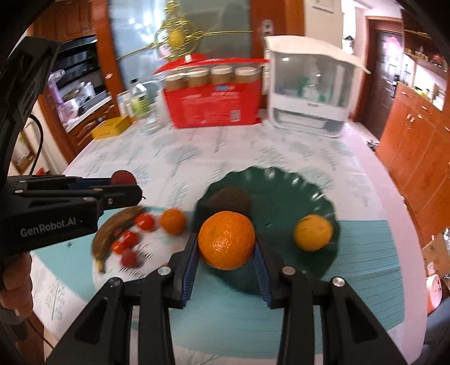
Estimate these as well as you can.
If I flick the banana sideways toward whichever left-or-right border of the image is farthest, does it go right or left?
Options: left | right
right
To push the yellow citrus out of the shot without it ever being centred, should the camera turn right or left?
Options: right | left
left
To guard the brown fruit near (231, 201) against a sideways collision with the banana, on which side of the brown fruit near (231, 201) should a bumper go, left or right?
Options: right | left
left
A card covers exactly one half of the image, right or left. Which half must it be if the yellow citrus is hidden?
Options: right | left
right
